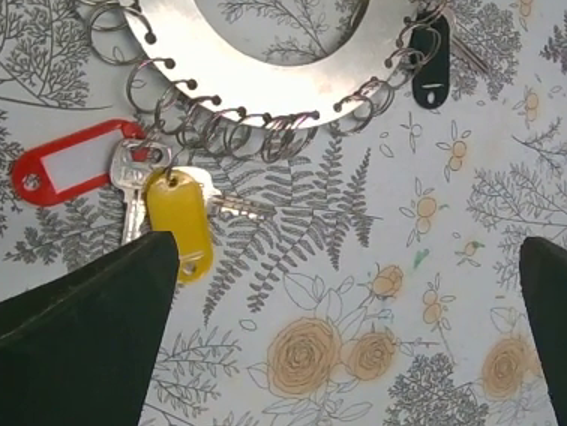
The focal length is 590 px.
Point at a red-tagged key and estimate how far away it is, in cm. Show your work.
Location: (71, 159)
Edge pixels: (69, 136), (90, 190)
Size in the image = √((90 - 69)² + (190 - 136)²) = 58 px
Physical size ≈ 2.2 cm
Distance from the camera = focal length × physical size / size in the image = 590 × 2.2 / 58 = 22.4 cm
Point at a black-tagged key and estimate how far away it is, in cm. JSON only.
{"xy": [428, 59], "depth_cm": 29.4}
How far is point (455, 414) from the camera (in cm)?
34.7
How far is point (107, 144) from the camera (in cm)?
22.4
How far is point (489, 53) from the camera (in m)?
0.320
